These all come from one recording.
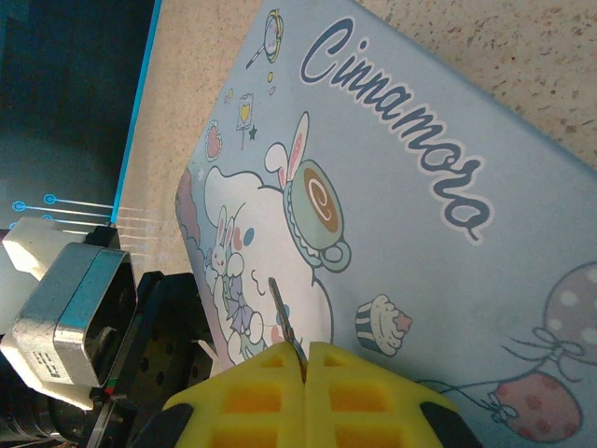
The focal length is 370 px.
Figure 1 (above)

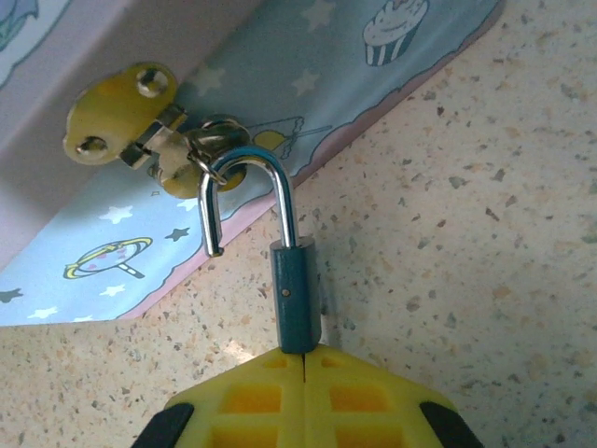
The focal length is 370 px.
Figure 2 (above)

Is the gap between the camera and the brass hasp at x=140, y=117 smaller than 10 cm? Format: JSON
{"estimate": true}
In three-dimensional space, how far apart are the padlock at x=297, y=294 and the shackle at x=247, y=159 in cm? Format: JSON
{"estimate_cm": 3.2}
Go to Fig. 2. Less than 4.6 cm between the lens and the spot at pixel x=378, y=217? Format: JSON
{"estimate": false}
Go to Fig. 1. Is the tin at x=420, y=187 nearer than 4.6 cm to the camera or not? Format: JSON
{"estimate": false}
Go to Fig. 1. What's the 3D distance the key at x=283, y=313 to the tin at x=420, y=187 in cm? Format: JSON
{"estimate_cm": 6.0}
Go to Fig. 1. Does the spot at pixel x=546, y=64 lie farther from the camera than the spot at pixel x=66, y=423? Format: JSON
{"estimate": false}
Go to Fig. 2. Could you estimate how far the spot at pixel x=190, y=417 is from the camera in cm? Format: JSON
{"estimate_cm": 6.0}
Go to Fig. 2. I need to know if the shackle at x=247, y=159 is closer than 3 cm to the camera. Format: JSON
{"estimate": false}
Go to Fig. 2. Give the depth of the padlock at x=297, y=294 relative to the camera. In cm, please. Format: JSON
{"estimate_cm": 8.4}
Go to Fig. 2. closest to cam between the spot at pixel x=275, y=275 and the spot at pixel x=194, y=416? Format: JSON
{"estimate": "spot at pixel x=194, y=416"}
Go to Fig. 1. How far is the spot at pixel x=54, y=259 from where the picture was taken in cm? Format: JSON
{"estimate_cm": 14.2}
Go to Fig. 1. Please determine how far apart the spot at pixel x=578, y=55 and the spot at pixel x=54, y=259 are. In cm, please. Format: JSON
{"estimate_cm": 20.8}
